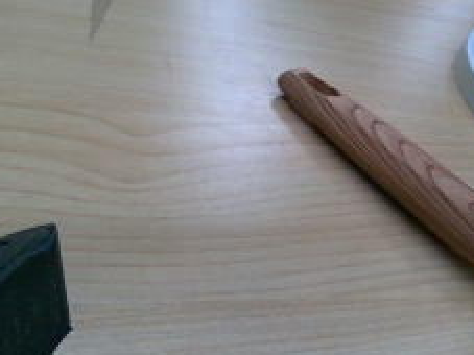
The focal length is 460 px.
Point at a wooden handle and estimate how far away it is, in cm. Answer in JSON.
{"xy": [470, 226], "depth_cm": 14.9}
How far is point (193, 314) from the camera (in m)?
0.127
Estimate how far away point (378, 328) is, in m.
0.136
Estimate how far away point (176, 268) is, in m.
0.135
